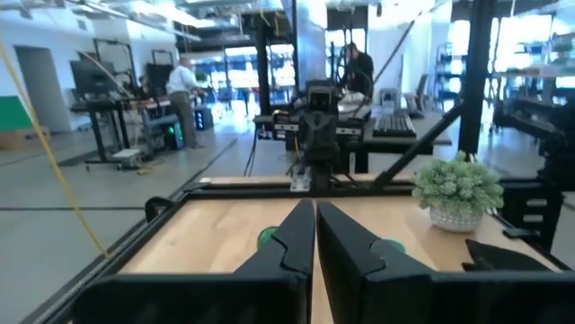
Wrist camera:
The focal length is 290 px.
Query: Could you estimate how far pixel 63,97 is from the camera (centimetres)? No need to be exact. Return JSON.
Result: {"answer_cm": 498}
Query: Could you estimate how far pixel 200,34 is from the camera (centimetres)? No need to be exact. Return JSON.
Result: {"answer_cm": 495}
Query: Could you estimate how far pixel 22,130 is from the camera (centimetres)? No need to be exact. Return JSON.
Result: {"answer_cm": 492}
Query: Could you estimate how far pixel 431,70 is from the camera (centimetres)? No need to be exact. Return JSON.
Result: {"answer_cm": 356}
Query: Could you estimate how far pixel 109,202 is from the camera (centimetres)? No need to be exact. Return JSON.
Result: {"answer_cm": 296}
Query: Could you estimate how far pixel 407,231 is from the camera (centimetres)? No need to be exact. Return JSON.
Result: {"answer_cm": 58}
